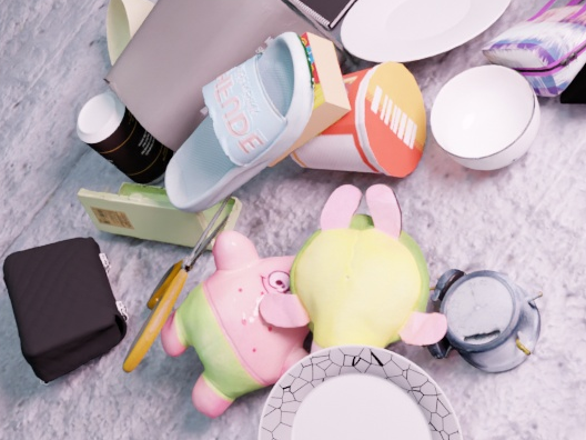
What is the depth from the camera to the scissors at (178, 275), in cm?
109.1
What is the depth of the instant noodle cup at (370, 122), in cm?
113.1
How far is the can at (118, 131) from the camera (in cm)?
127.0
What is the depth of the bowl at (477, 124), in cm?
107.1
